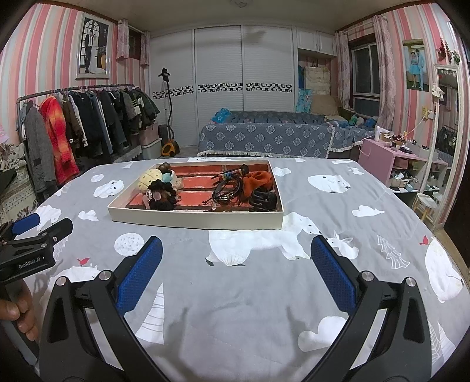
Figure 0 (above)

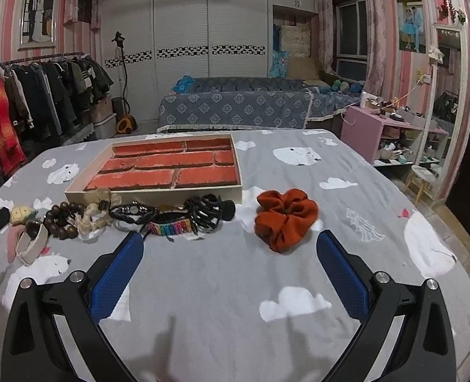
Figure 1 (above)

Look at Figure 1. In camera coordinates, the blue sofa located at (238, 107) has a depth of 159.1 cm.
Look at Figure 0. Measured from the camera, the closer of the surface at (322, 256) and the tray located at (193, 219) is the surface at (322, 256).
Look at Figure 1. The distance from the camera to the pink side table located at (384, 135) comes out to 145.2 cm.
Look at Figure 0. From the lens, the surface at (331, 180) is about 42.4 cm away.
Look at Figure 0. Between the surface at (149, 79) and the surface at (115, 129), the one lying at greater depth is the surface at (149, 79).
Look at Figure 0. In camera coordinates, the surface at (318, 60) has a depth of 289.3 cm.
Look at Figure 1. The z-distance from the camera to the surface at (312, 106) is 165.9 cm.
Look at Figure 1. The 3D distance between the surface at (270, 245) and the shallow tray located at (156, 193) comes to 18.8 cm.
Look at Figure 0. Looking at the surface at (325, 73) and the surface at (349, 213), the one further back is the surface at (325, 73).
